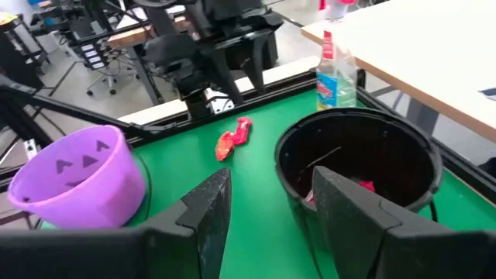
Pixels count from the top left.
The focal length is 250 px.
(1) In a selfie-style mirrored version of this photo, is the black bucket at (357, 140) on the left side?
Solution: yes
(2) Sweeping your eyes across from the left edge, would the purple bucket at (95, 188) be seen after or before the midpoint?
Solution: before
